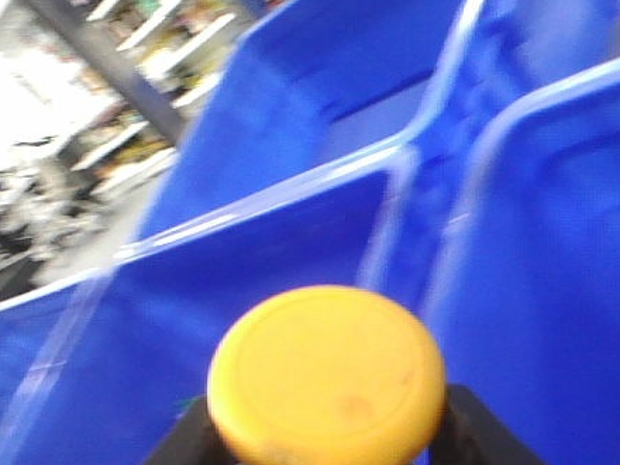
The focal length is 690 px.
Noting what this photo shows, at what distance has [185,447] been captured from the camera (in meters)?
0.093

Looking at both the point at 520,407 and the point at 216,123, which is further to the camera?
the point at 216,123

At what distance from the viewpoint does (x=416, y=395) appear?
98mm

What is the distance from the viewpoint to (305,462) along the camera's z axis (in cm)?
9.3

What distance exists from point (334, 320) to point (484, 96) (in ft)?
1.164

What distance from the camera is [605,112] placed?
1.007 ft

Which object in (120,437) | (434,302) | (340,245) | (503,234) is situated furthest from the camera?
(120,437)

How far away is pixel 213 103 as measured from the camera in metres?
0.822

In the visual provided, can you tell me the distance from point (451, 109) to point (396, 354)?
32.8 centimetres

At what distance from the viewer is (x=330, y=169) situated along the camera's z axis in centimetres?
44.9

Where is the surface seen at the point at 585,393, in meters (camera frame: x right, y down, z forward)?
(0.137, 0.080, 0.339)

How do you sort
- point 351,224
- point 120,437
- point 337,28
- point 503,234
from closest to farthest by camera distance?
point 503,234
point 351,224
point 120,437
point 337,28

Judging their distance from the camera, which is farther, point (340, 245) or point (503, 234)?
point (340, 245)

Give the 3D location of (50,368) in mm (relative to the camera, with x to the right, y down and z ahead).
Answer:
(-245, 129, 660)

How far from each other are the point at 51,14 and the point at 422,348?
4.089 ft

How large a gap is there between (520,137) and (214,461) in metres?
0.274

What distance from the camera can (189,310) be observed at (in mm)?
733

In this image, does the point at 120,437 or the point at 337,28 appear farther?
the point at 337,28

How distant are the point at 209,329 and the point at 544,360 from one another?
46.9 centimetres

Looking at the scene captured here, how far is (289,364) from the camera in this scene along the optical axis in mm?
102

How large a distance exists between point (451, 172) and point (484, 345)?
13.5cm

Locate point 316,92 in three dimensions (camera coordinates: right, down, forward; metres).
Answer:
(0.008, -0.177, 0.880)

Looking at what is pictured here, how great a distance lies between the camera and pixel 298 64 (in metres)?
0.849
